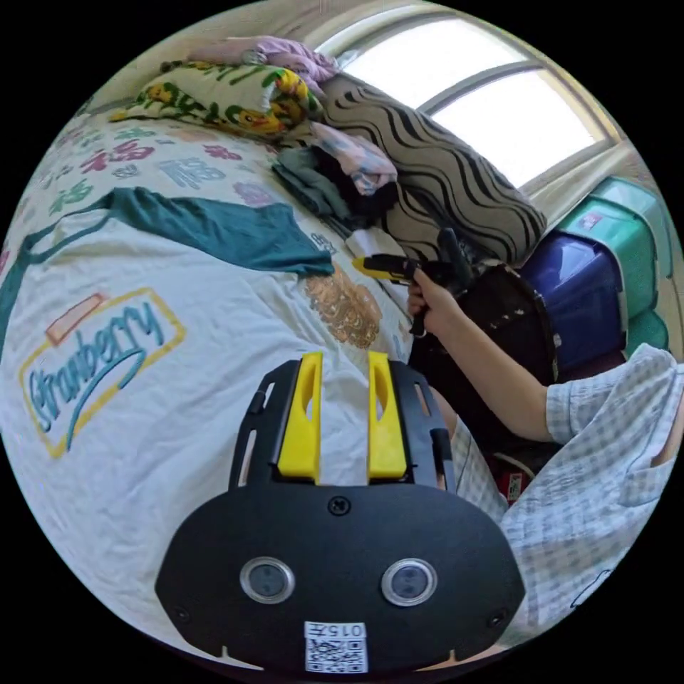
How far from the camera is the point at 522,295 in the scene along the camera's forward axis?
1.848 ft

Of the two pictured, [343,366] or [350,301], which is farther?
[350,301]

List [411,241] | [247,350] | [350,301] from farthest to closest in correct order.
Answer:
[411,241]
[350,301]
[247,350]

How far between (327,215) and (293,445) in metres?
0.732

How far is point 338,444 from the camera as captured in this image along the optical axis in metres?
0.298

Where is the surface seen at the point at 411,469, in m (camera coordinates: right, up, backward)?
(0.023, -0.042, -0.060)

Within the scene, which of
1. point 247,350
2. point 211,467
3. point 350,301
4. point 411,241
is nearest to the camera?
point 211,467

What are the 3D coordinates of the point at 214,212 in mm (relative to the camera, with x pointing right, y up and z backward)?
(-271, 278, -298)

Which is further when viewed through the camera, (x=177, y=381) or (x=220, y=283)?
(x=220, y=283)

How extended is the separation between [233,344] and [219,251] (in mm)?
182

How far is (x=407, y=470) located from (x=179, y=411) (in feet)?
0.802

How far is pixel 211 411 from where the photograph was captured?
20.2 cm

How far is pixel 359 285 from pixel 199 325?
42.5 cm

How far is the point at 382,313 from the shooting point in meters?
0.567

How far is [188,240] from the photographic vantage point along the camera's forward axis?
0.249 meters

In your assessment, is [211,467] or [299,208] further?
[299,208]

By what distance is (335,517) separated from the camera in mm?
43

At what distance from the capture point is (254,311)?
0.296 meters

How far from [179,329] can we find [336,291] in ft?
1.115

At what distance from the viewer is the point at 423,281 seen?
13.48 inches

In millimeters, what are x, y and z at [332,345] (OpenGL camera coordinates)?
(-27, 5, -379)

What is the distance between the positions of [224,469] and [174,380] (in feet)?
0.394

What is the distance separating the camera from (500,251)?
73.2 centimetres
